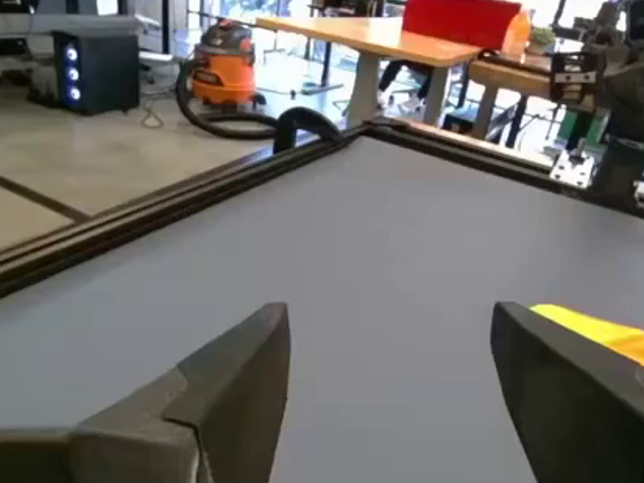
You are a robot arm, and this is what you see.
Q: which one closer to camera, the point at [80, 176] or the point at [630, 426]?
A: point at [630, 426]
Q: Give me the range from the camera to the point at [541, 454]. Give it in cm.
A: 8.4
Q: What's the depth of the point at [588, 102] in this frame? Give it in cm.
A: 54.5
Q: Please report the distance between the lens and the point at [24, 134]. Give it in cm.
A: 285.5
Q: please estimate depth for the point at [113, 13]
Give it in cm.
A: 365.0
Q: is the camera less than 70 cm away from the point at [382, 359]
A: Yep
